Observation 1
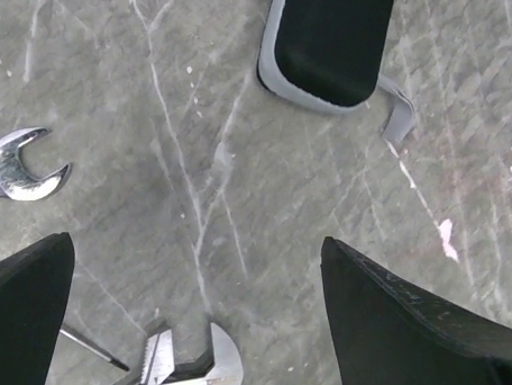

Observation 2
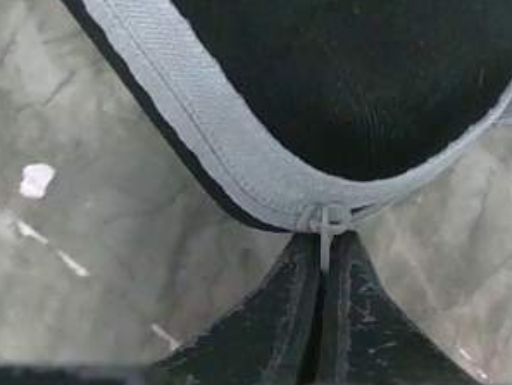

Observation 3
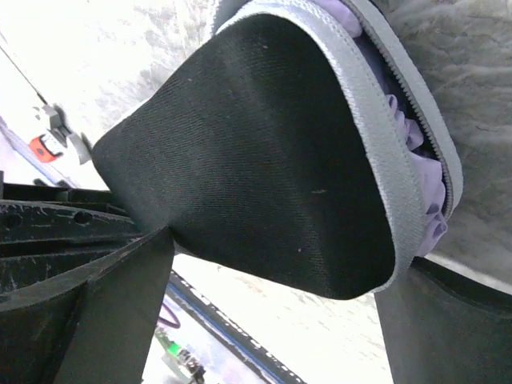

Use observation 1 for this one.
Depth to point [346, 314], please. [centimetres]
12.2 centimetres
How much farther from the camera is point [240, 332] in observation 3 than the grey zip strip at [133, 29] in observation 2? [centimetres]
30.1 centimetres
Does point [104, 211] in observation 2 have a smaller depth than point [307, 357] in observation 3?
yes
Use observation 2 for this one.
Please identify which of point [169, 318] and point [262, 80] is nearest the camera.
point [262, 80]
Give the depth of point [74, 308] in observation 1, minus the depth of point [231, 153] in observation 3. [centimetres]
18.4 centimetres
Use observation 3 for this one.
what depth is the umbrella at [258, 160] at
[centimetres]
9.5 centimetres
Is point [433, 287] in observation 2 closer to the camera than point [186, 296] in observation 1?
yes
